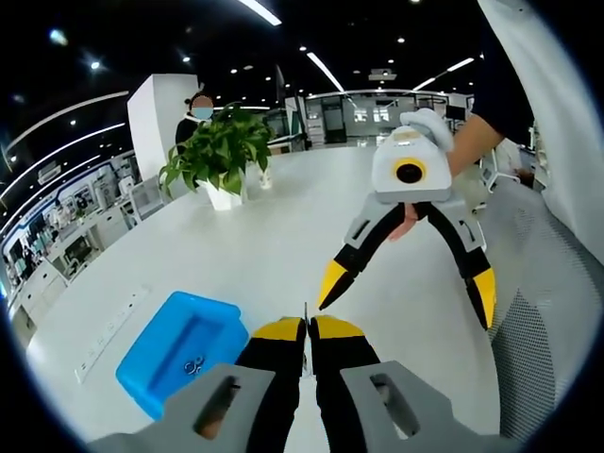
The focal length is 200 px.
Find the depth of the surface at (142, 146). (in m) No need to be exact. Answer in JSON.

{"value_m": 2.2}

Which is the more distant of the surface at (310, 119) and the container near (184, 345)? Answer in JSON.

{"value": "surface at (310, 119)"}

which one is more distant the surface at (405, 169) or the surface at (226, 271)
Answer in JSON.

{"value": "surface at (226, 271)"}

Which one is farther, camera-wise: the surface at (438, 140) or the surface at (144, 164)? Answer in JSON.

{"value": "surface at (144, 164)"}

